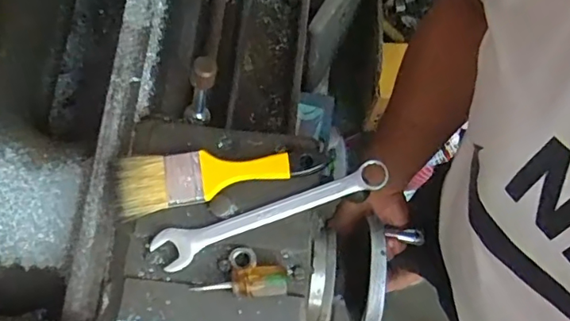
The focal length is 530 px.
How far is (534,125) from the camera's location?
11.29 inches

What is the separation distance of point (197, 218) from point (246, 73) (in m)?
0.422

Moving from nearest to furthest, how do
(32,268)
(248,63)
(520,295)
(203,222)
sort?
(520,295)
(203,222)
(32,268)
(248,63)

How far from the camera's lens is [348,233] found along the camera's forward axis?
2.092 ft

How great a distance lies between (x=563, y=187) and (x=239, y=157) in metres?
0.288

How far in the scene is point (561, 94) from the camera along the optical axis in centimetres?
26.7

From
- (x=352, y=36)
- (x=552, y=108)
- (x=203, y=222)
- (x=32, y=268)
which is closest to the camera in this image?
(x=552, y=108)

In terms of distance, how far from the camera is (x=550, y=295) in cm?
33.4

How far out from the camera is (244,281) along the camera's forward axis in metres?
0.458

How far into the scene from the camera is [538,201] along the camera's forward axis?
1.003 ft

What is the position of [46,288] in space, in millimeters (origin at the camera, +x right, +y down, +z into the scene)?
(-252, 135, 556)

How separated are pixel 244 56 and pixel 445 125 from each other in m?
0.389

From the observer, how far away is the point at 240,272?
1.530 ft

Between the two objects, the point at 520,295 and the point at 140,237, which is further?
the point at 140,237

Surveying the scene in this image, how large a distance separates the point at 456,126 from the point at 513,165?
0.905 feet

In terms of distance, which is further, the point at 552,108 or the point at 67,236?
the point at 67,236

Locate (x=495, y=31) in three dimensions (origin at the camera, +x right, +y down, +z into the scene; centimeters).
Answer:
(12.5, -7.7, 31.3)

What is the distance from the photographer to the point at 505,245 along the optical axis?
35.6 cm

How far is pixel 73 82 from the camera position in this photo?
93.7 cm

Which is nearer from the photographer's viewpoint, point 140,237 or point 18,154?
point 140,237

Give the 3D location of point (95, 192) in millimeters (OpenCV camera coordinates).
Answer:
(-189, 32, 525)

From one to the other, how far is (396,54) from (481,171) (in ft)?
3.210

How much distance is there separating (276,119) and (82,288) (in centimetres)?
43.1
